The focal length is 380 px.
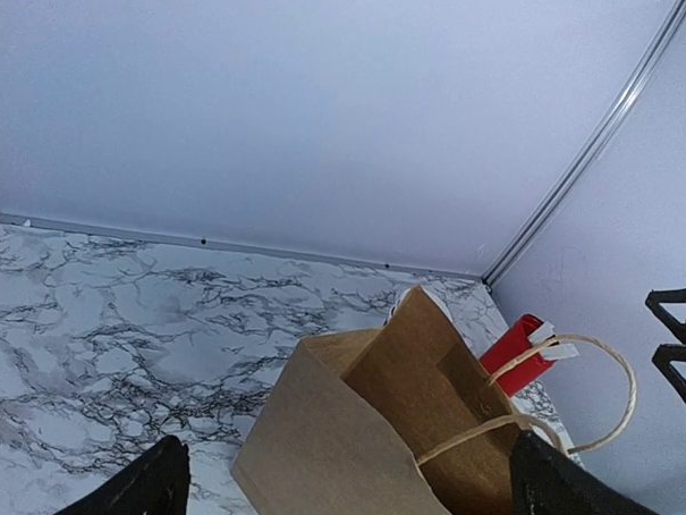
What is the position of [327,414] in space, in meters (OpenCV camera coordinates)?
(-0.010, 0.096, 0.222)

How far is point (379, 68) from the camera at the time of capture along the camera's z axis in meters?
0.555

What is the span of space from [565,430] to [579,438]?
0.283 feet

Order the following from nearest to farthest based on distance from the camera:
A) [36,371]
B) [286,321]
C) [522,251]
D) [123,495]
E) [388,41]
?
[123,495]
[36,371]
[388,41]
[286,321]
[522,251]

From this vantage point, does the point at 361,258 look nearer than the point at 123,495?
No

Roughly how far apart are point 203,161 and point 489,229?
67.6 centimetres

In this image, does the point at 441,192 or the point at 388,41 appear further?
the point at 441,192

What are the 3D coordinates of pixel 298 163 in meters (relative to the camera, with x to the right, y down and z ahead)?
(-0.076, -0.161, 0.644)

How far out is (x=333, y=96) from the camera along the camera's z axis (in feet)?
1.877

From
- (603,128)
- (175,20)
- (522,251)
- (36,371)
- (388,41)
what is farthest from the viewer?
(522,251)

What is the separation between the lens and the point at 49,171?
1.646ft

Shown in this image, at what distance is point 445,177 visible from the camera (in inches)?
29.48

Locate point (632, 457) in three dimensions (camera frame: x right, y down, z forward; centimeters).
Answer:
(62.1, 42.9, 58.1)

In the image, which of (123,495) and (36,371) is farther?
(36,371)

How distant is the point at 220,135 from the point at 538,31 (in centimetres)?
59.1

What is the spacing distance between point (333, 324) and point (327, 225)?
0.681ft

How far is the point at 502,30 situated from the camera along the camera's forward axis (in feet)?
1.776

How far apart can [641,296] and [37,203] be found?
47.32 inches

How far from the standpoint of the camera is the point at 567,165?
81.3 cm

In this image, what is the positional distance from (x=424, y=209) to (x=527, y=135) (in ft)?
0.915

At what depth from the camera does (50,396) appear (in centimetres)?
35.8

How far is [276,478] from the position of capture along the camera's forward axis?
11.75 inches

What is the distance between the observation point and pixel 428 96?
0.610 meters
